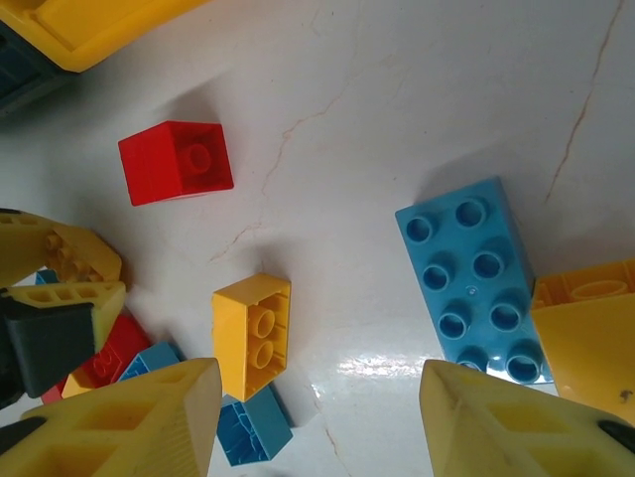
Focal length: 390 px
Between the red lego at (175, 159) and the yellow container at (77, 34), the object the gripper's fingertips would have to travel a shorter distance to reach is the red lego.
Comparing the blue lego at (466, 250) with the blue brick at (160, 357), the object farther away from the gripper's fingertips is the blue brick.
